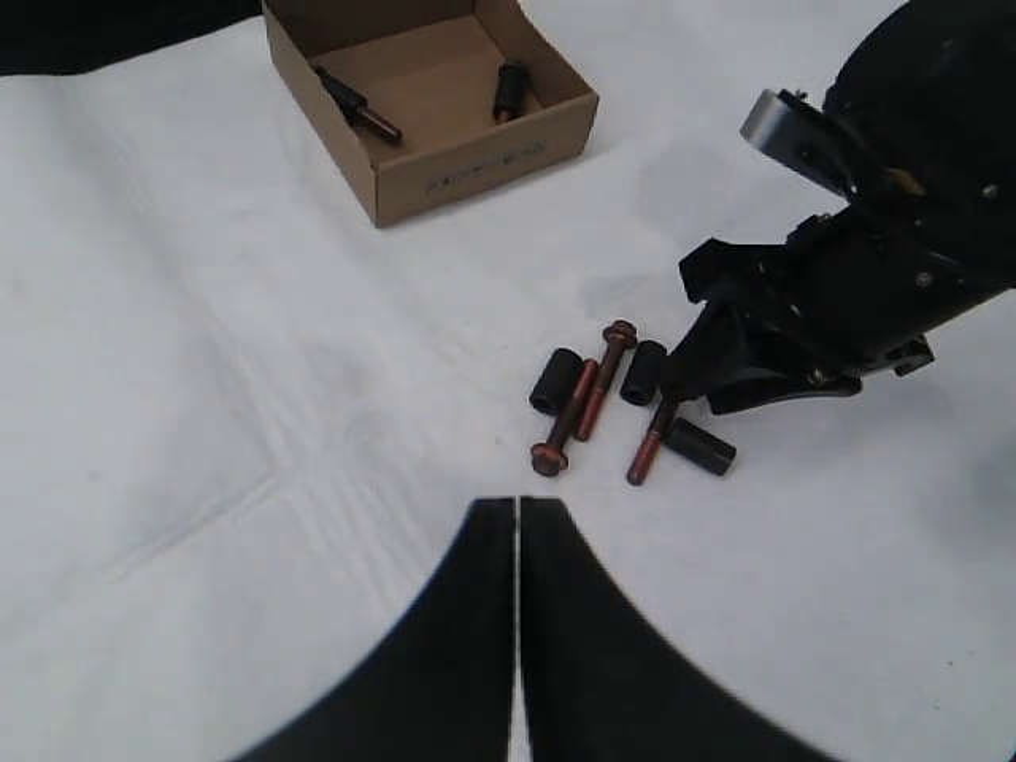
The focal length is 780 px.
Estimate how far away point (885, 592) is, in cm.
40.2
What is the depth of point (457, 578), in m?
0.090
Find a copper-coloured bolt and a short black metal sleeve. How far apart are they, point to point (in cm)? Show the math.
Copper-coloured bolt: at (664, 416), depth ≈ 42.1 cm
Short black metal sleeve: at (551, 392), depth ≈ 41.1 cm
Offset in the image plane ≈ 6.2 cm
Depth offset = 42.1 − 41.1 = 1.0 cm
Total distance = √(offset in the image plane² + depth offset²) = √(6.2² + 1.0²) = 6.3 cm
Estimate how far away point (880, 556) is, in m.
0.411
